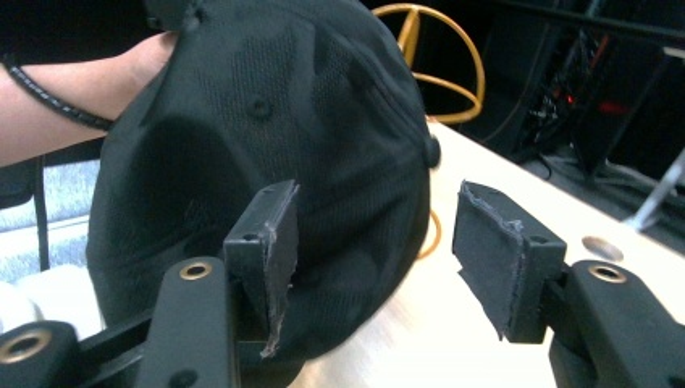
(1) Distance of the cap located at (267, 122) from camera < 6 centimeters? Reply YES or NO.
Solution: NO
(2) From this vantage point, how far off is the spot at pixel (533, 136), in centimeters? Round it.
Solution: 188 centimeters
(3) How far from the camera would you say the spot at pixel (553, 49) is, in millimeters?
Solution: 1430 millimeters
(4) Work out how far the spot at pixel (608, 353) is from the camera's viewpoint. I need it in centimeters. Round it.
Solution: 5 centimeters
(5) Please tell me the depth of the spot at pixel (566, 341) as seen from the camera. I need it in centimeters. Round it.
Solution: 7 centimeters
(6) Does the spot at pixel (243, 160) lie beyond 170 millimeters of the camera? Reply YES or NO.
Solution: NO
